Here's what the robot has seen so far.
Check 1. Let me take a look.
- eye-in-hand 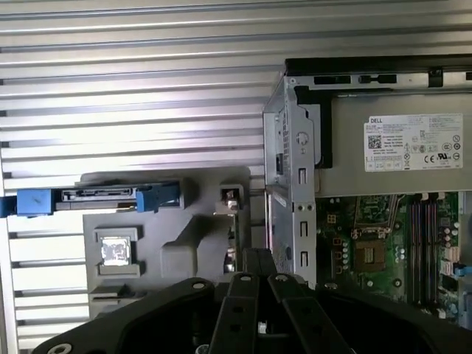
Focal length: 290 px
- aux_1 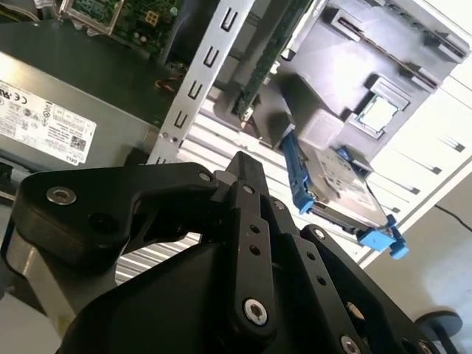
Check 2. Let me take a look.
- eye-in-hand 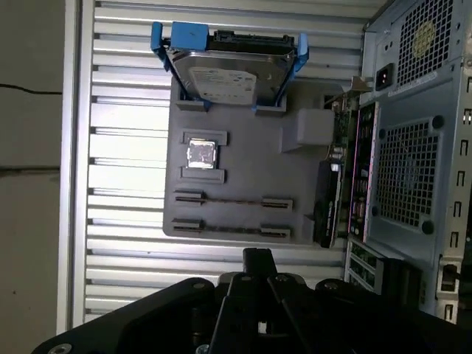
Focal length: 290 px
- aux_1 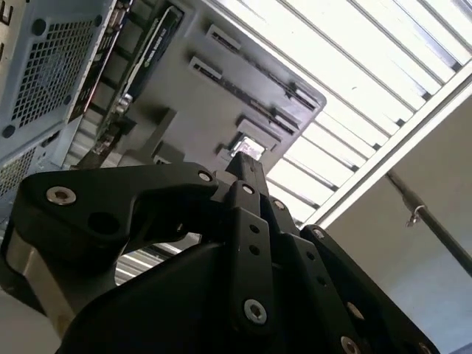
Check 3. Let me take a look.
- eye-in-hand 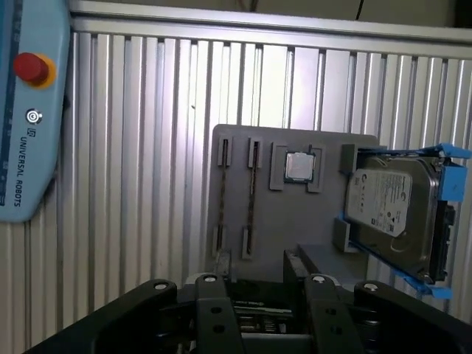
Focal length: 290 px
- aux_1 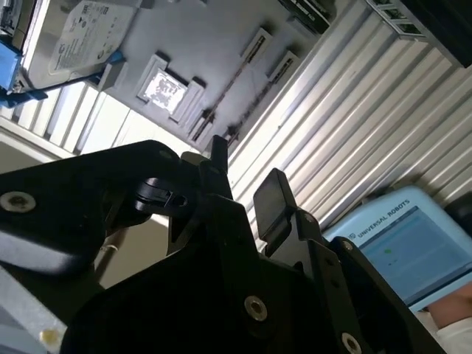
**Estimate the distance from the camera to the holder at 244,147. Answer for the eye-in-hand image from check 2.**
I'd estimate 36.6 centimeters.

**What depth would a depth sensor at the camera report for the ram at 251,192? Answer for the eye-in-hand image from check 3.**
About 35.9 centimeters from the camera.

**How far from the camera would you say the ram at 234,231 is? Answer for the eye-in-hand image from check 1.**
Around 30.1 centimeters.

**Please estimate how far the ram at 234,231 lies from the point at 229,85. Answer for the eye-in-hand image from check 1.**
It comes to 18.7 centimeters.

